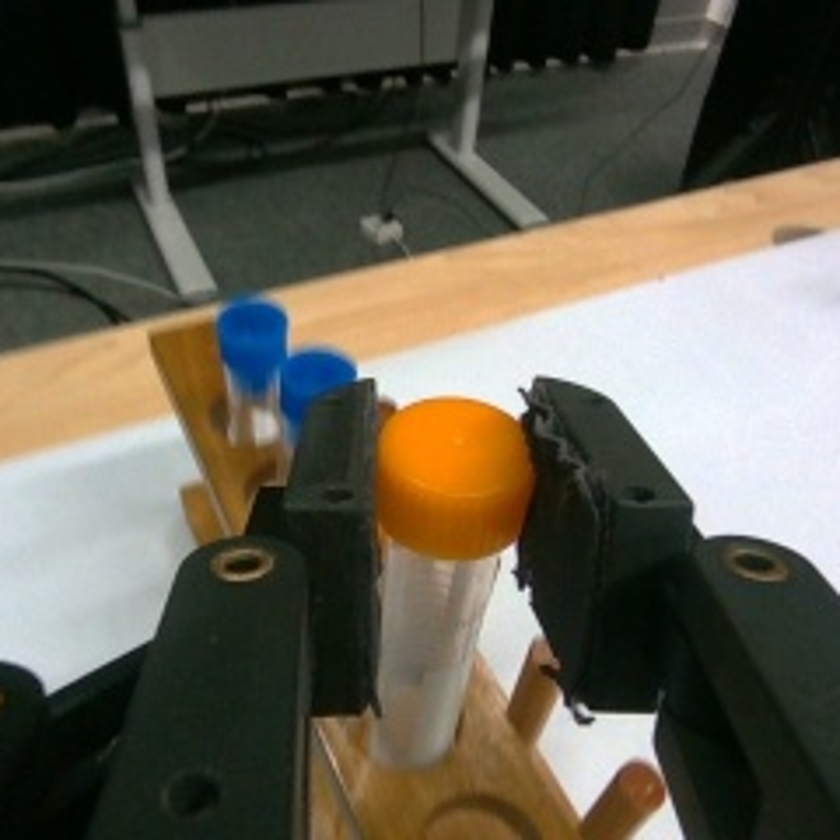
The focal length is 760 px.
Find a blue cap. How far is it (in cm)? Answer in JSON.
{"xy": [250, 323], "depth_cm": 17.7}
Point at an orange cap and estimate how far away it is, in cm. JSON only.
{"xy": [456, 477], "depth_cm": 9.0}
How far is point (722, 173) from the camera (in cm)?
151.1
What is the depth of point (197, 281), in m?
1.439
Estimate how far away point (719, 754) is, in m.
0.068
